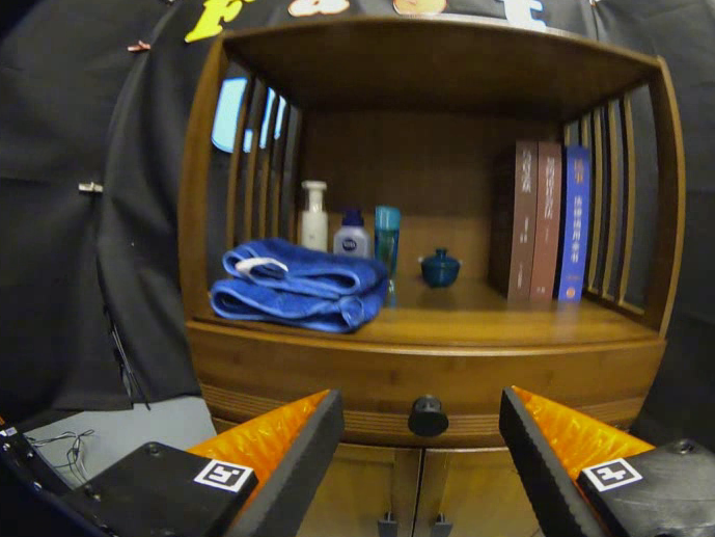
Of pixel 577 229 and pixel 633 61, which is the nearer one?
pixel 633 61

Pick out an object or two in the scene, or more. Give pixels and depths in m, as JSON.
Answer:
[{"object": "cabinet", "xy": [427, 370], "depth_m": 0.305}, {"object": "drawer", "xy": [375, 378], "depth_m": 0.316}]

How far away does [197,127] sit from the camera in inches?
12.58

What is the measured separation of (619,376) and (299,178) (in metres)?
0.647

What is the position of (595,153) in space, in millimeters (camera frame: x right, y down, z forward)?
(375, -217, 420)

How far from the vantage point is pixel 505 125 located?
57.1cm

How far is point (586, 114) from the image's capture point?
0.436m

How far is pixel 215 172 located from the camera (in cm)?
99.7

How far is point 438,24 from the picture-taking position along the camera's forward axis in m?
0.262

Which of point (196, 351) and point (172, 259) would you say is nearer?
point (196, 351)

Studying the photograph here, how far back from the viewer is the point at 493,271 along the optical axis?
572mm

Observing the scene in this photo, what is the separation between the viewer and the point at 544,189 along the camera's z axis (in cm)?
43.1

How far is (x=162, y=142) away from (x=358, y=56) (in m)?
0.941

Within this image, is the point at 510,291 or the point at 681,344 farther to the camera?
the point at 681,344

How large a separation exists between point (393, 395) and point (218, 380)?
0.673 feet

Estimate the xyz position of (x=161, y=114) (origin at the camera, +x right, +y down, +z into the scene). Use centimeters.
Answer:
(-74.8, -60.9, 95.5)

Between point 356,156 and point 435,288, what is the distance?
0.333 m

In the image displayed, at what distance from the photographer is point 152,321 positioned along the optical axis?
1131 mm
